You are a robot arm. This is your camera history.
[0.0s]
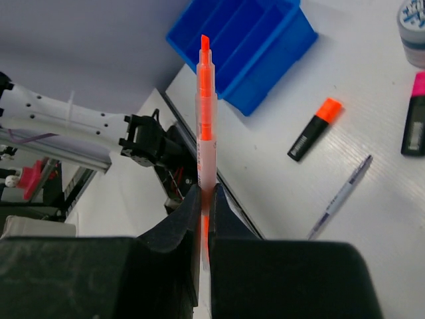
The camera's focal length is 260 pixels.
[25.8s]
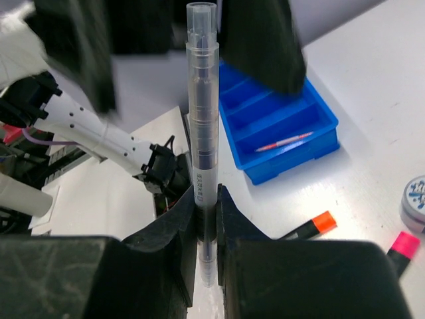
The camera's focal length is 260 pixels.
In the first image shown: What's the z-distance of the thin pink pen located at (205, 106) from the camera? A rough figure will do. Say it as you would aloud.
twelve centimetres
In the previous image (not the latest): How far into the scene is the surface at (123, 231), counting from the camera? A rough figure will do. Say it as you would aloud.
sixty-seven centimetres
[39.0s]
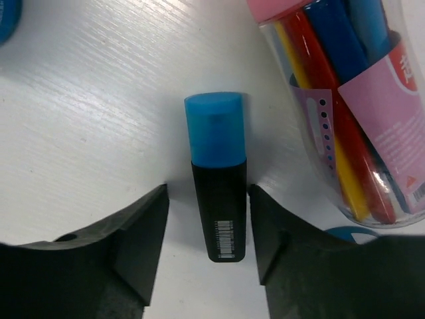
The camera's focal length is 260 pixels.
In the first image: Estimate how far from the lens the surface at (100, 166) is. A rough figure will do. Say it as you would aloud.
eighty-two centimetres
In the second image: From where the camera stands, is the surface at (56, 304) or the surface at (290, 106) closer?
the surface at (56, 304)
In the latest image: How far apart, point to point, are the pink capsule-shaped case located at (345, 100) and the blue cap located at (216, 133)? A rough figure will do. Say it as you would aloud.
five centimetres
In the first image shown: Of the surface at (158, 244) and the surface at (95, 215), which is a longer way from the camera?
the surface at (95, 215)
